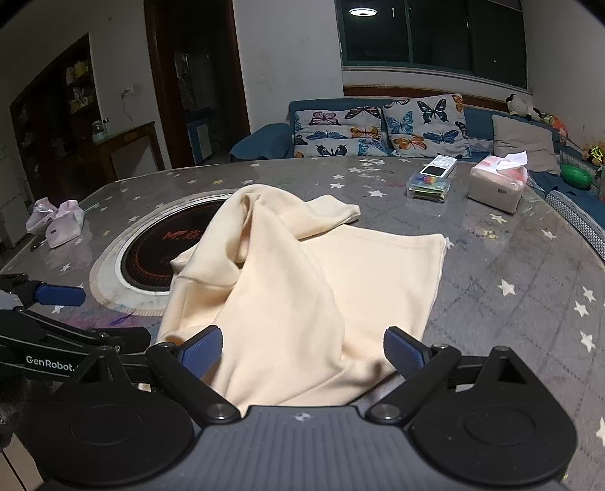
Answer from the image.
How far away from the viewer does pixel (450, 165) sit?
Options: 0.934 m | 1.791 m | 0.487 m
0.487 m
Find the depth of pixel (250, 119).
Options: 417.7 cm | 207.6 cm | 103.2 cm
207.6 cm
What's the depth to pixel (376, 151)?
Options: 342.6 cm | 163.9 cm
163.9 cm
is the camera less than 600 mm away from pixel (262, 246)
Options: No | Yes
Yes
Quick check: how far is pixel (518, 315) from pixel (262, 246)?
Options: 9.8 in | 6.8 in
9.8 in
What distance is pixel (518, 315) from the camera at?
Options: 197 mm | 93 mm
197 mm
